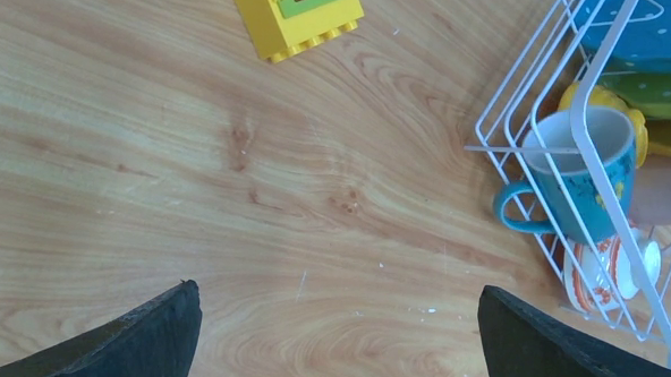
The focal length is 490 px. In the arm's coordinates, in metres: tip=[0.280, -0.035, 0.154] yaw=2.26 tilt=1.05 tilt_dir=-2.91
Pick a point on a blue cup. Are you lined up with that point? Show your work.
Blue cup: pixel (609, 125)
Where the gripper would land, going straight down: (172, 265)
Error right in the image: about 0.318 m
Error up in the image: about 0.110 m
Image right, in the arm's axes = (cos(yaw), sin(yaw)) = (cos(2.26), sin(2.26)) = (-0.636, 0.772)
Image up, in the arm's axes = (-sin(yaw), cos(yaw)) = (-0.772, -0.636)
Move = error right * image right + error up * image up = 0.318 * (-0.636, 0.772) + 0.110 * (-0.772, -0.636) = (-0.287, 0.176) m
New position = tip + move = (0.280, -0.035) + (-0.287, 0.176) = (-0.007, 0.141) m
Length of the move = sqrt((-0.287)^2 + 0.176^2) = 0.337 m
Lined up (within 0.02 m)? 0.337 >= 0.02, so no
